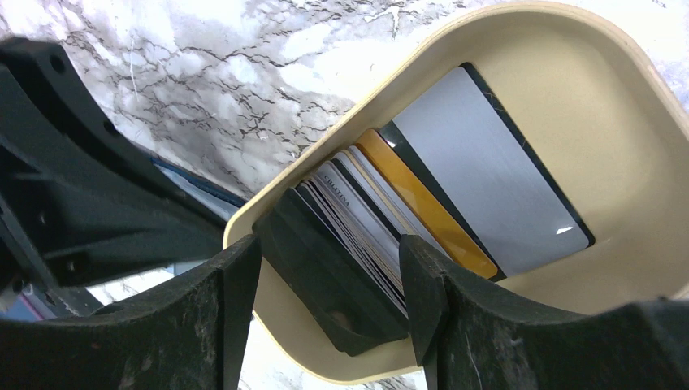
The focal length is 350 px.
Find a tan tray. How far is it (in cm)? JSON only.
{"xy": [591, 105], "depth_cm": 12.1}
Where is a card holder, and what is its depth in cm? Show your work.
Pixel: (362, 322)
Edges: (267, 214), (380, 343)
Size in pixels = √((380 − 267)² + (343 − 214)²) = 171 px
True size ≈ 8.6 cm
Depth = focal length × true size ÷ size in pixels = 350 × 8.6 ÷ 171 = 17.6 cm
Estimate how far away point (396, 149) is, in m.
0.158
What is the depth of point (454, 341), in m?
0.080
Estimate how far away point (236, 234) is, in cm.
17.5
